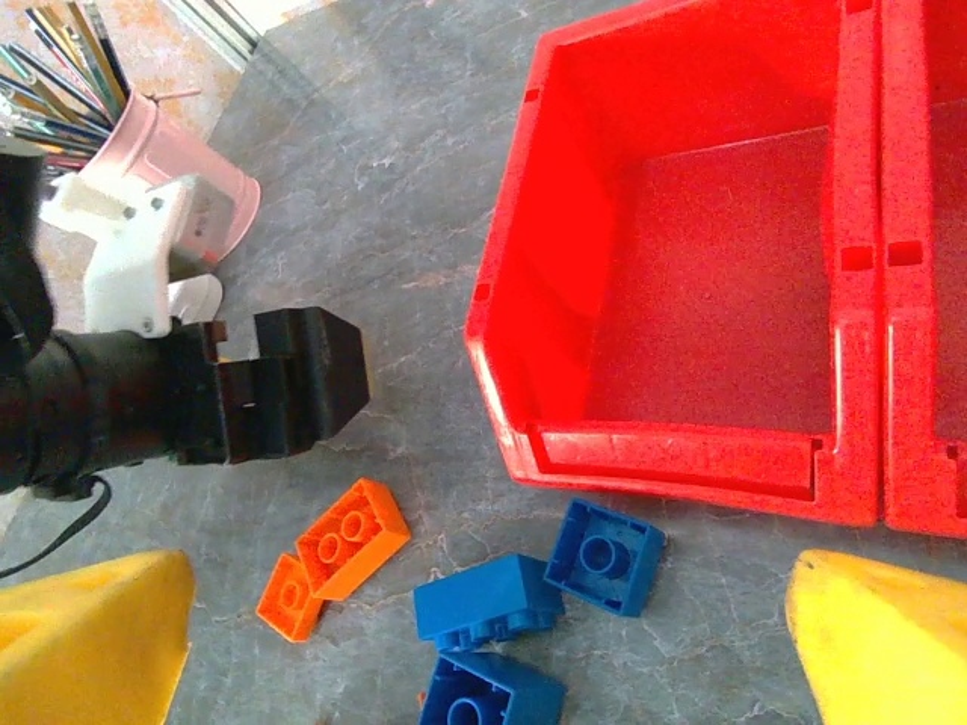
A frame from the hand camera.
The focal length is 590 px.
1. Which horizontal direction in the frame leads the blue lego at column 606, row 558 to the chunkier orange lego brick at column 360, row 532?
left
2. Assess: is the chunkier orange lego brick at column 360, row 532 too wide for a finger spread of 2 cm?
Yep.
